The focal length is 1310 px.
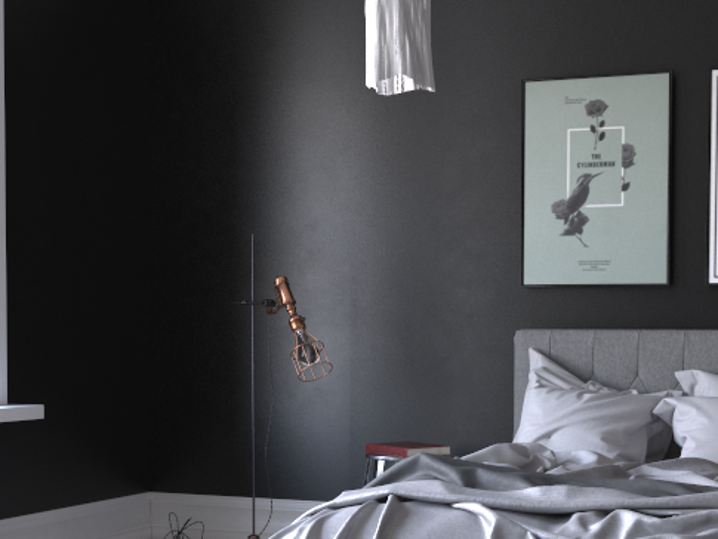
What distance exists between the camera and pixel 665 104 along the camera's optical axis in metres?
6.57

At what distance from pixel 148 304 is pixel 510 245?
2265 millimetres

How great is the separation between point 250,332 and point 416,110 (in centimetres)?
158

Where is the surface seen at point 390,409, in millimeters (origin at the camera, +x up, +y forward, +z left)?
(-768, 7191, -170)

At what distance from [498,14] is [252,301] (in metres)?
1.99

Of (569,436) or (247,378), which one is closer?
(569,436)

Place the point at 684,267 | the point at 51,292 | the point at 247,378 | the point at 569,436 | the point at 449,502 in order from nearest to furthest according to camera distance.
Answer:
1. the point at 449,502
2. the point at 569,436
3. the point at 684,267
4. the point at 51,292
5. the point at 247,378

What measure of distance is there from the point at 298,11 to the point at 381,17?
444cm

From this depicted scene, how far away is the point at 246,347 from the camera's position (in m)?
7.59

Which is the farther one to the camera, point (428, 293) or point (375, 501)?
point (428, 293)

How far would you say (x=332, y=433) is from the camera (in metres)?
7.34

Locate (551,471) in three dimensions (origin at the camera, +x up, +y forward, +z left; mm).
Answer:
(-803, 5144, -765)

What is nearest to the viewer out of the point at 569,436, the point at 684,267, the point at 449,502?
the point at 449,502

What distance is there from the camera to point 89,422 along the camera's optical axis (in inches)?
289

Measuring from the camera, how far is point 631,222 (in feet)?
21.7

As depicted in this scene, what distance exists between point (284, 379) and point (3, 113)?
207 centimetres

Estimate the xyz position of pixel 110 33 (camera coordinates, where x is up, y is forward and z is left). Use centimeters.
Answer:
(130, 764, 138)

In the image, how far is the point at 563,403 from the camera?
20.0 ft

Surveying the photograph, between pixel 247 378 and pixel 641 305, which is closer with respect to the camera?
pixel 641 305

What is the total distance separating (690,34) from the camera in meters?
6.59

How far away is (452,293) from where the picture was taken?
7.07 metres

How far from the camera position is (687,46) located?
6590 mm

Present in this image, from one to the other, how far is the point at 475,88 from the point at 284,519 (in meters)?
2.62
